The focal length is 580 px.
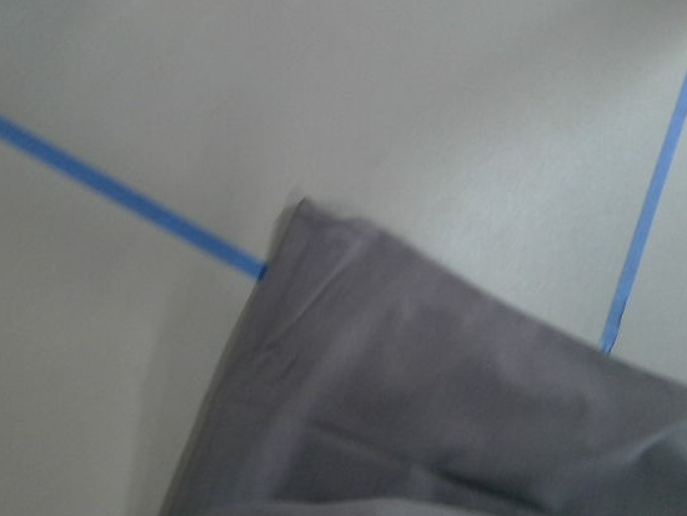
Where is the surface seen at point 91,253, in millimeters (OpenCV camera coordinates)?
(-123, -2, 280)

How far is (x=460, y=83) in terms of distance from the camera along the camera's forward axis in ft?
1.18

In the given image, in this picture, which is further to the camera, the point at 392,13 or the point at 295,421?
the point at 392,13

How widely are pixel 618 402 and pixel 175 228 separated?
0.27 m

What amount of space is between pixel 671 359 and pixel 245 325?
26.4 cm

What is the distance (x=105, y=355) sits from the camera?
272 millimetres

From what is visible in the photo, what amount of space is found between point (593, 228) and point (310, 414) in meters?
0.21

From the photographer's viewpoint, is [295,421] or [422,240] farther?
[422,240]

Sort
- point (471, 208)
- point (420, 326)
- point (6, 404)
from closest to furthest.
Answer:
1. point (6, 404)
2. point (420, 326)
3. point (471, 208)

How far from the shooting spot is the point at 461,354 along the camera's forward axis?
1.059ft

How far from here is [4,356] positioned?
0.853 ft

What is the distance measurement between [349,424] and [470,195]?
0.492 ft

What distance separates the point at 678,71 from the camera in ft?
1.36

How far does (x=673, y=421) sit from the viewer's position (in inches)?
13.95

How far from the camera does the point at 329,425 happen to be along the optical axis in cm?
29.4

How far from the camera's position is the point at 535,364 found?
33.5 centimetres

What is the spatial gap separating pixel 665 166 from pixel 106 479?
38.5cm

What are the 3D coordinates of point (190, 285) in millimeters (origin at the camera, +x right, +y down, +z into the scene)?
(-77, 14, 290)

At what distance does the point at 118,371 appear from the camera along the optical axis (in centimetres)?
27.3

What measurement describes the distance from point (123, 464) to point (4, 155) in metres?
0.16

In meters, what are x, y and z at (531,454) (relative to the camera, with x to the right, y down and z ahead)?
(0.104, 0.109, 0.323)

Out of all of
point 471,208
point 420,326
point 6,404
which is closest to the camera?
point 6,404

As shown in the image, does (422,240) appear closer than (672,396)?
Yes
